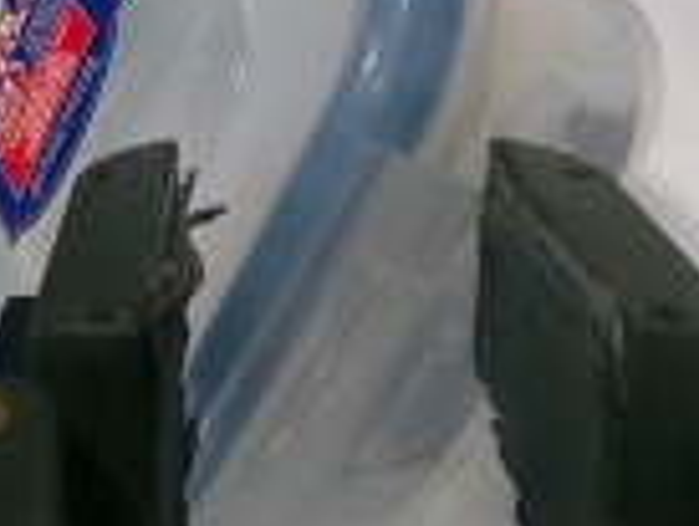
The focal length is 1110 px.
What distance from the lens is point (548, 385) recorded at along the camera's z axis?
8.5 cm

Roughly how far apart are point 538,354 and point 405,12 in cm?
2.8

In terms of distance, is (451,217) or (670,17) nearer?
(451,217)

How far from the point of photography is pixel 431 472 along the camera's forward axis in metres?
0.151

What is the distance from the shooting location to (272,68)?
0.094 metres

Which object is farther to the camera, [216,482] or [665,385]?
[216,482]

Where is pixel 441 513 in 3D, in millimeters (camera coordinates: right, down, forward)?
(12, 33, 154)

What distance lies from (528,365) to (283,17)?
3.5 cm

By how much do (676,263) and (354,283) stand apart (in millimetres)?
26

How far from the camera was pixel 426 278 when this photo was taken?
10.1 centimetres

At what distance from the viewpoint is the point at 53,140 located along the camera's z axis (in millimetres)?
143

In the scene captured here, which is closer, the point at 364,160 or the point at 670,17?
the point at 364,160

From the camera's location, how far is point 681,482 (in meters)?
0.078

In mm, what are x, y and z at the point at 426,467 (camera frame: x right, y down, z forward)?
(9, 26, 147)

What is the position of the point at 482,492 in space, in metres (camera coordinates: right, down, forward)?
(0.017, 0.030, 0.153)

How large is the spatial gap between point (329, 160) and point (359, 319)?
0.016m

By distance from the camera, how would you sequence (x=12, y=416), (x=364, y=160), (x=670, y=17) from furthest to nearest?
(x=670, y=17) > (x=364, y=160) > (x=12, y=416)

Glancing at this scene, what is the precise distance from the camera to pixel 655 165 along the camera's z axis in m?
0.161

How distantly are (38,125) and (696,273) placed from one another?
97 millimetres

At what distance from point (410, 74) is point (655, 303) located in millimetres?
25

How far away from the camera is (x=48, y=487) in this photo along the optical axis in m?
0.061

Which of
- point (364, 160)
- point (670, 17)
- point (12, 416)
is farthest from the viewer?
point (670, 17)

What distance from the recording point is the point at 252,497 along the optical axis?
0.105 metres
